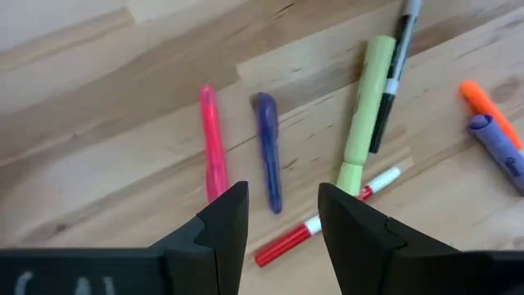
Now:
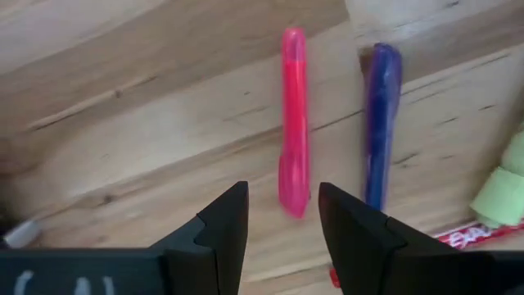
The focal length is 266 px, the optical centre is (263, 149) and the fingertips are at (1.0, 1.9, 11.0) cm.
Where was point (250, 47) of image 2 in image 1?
[177, 99]
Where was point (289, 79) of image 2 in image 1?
[207, 118]
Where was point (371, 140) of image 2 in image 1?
[265, 154]
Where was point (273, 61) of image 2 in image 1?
[193, 108]
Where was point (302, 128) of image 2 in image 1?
[219, 149]
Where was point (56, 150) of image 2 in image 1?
[12, 189]
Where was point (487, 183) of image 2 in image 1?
[340, 173]
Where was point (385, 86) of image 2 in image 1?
[268, 118]
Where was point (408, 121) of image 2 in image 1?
[286, 139]
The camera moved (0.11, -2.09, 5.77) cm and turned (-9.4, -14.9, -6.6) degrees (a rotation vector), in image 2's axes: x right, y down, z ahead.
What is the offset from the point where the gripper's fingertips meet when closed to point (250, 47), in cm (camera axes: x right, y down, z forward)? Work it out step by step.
Match in image 1: (177, 99)
Lens distortion: small
Without the rotation = (177, 99) rotated by (9.4, 14.9, 6.6) degrees = (255, 49)
Parallax in x = 255 - 250 = 5 px, too small to triangulate
Depth by eye: about 11.7 cm
Right of the camera = (x - centre x) * depth / focal length = (250 - 263) * 11.7 / 266 = -0.6 cm
Down from the camera = (y - centre y) * depth / focal length = (47 - 149) * 11.7 / 266 = -4.5 cm
Offset = (right, down, depth) - fingertips = (-0.6, -4.5, 11.7) - (1.0, 1.9, 11.0) = (-1.6, -6.4, 0.7) cm
Is that point where the fingertips would close? no
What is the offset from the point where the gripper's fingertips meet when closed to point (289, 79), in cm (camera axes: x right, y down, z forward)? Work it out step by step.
Match in image 1: (207, 118)
Lens distortion: small
Without the rotation = (207, 118) rotated by (9.4, 14.9, 6.6) degrees = (283, 71)
Parallax in y = 71 - 79 = -8 px, too small to triangulate
Depth by eye: about 11.6 cm
Right of the camera = (x - centre x) * depth / focal length = (289 - 263) * 11.6 / 266 = 1.1 cm
Down from the camera = (y - centre y) * depth / focal length = (79 - 149) * 11.6 / 266 = -3.1 cm
Offset = (right, down, depth) - fingertips = (1.1, -3.1, 11.6) - (1.0, 1.9, 11.0) = (0.1, -5.0, 0.6) cm
Is that point where the fingertips would close? no
